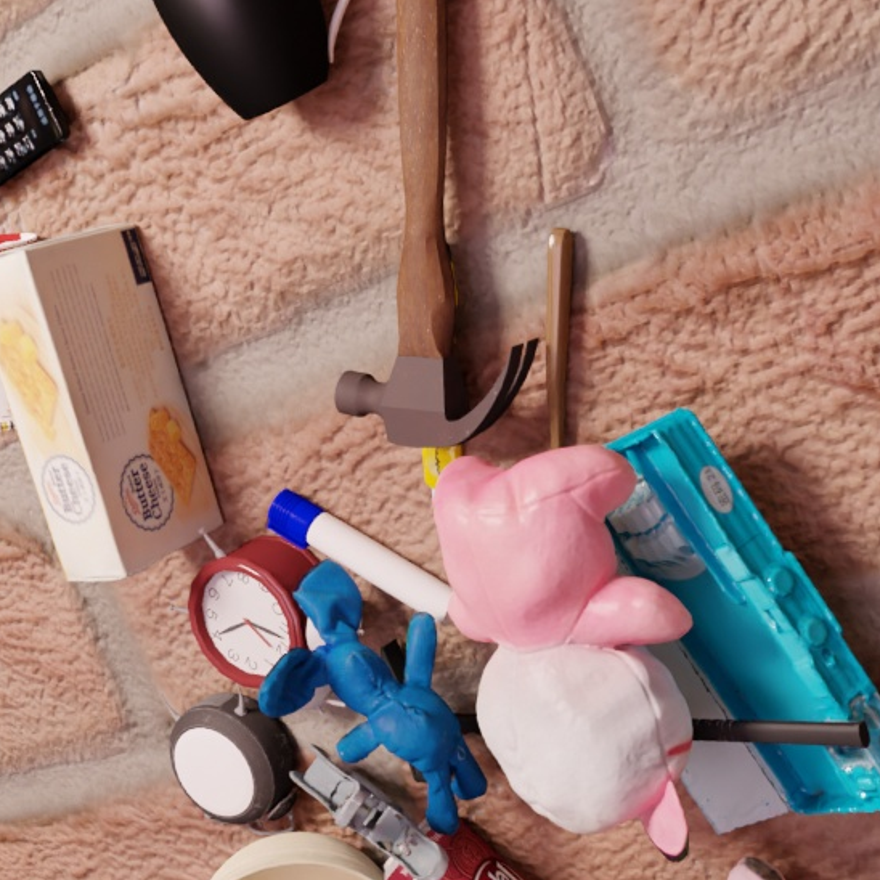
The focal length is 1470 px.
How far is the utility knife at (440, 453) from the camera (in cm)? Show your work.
Edges: (446, 243), (445, 466)
True size across the line of sight ≈ 12.8 cm
Apparent size = √((446 - 445)² + (466 - 243)²) = 223 px
Depth = focal length × true size / apparent size = 1470 × 12.8 / 223 = 84.4 cm
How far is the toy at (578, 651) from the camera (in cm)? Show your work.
Edges: (596, 444), (664, 854)
True size across the line of sight ≈ 21.4 cm
Apparent size = √((664 - 596)² + (854 - 444)²) = 416 px
Depth = focal length × true size / apparent size = 1470 × 21.4 / 416 = 75.6 cm
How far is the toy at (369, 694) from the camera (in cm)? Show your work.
Edges: (287, 652), (486, 791)
True size across the line of sight ≈ 14.3 cm
Apparent size = √((486 - 287)² + (791 - 652)²) = 243 px
Depth = focal length × true size / apparent size = 1470 × 14.3 / 243 = 86.5 cm
